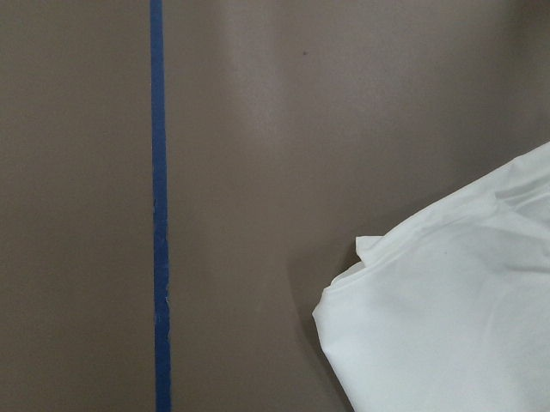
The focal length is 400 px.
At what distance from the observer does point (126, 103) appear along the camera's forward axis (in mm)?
299

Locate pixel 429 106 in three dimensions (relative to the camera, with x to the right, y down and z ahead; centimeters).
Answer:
(12.7, -8.4, 33.1)

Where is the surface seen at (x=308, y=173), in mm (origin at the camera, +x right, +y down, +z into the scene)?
(25, -26, 303)

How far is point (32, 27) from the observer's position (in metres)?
0.305

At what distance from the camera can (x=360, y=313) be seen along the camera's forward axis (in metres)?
0.274

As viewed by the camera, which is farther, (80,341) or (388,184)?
(388,184)

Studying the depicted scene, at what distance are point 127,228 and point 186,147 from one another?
0.239 ft

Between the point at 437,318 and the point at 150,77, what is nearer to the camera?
the point at 437,318

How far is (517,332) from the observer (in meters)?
0.287

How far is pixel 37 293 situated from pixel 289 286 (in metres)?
0.166

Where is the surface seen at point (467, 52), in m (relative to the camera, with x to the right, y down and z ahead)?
(0.169, -0.137, 0.350)

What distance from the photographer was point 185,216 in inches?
11.18

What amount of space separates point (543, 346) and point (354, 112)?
0.732 feet

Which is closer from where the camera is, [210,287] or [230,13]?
[210,287]

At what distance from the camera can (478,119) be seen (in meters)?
0.334

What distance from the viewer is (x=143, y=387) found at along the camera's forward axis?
0.254m

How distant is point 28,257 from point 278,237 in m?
0.168

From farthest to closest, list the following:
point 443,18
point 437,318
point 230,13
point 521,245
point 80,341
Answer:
1. point 443,18
2. point 230,13
3. point 521,245
4. point 437,318
5. point 80,341

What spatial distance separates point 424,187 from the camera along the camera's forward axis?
0.312 metres

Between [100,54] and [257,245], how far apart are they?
0.623ft

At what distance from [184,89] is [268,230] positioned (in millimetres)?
127

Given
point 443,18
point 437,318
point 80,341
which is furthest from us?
point 443,18

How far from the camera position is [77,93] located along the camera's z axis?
0.297 metres
